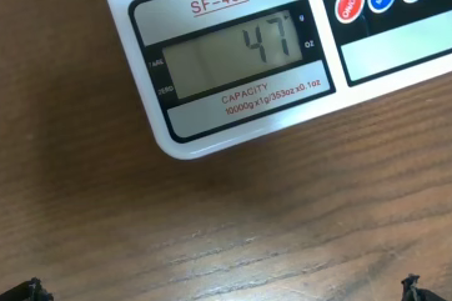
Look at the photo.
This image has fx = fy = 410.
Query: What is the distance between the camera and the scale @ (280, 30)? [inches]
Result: 6 in
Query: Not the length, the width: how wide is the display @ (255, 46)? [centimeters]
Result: 2 cm
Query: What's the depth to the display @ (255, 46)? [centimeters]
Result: 15 cm
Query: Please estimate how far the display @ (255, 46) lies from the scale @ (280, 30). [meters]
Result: 0.01 m
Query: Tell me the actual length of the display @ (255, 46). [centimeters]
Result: 5 cm
